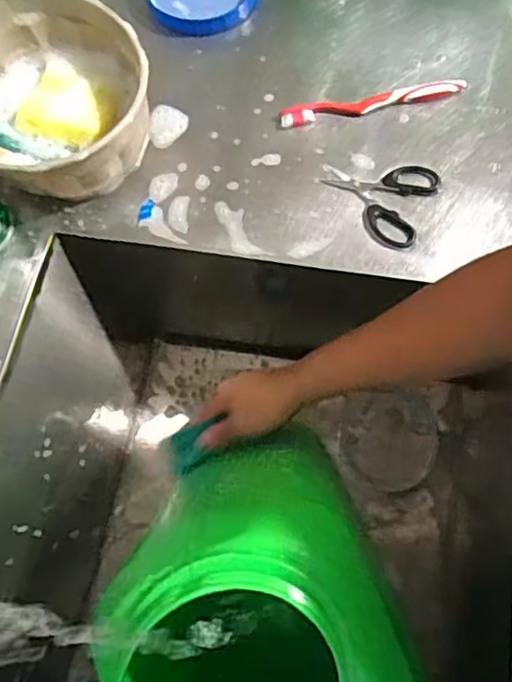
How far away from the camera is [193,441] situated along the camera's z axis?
0.644 metres

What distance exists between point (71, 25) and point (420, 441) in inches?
24.89

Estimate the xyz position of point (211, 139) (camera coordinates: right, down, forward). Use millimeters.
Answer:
(-44, -196, 616)

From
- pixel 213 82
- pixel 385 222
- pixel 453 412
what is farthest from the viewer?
pixel 453 412

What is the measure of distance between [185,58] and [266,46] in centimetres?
8.4

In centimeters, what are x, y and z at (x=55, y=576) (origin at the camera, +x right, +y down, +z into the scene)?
(-20.6, 24.2, 76.0)

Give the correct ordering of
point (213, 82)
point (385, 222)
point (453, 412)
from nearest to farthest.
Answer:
point (385, 222), point (213, 82), point (453, 412)

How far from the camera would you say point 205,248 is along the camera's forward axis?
0.587 m

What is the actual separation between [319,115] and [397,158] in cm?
8.7

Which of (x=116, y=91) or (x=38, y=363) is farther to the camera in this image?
(x=38, y=363)

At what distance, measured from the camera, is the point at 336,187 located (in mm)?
587

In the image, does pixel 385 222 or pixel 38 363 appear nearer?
pixel 385 222

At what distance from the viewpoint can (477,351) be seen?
478mm

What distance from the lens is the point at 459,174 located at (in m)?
0.576

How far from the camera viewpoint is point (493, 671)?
0.796 m

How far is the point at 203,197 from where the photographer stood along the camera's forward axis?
1.954ft

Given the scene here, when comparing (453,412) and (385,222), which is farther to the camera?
(453,412)

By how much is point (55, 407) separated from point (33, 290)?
35.7 cm

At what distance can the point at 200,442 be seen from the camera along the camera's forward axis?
63.2cm

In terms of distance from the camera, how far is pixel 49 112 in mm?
564

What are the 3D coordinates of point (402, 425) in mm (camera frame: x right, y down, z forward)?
(193, 109, 858)

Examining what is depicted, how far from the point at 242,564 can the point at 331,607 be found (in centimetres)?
5.4

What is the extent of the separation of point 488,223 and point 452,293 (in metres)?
0.126
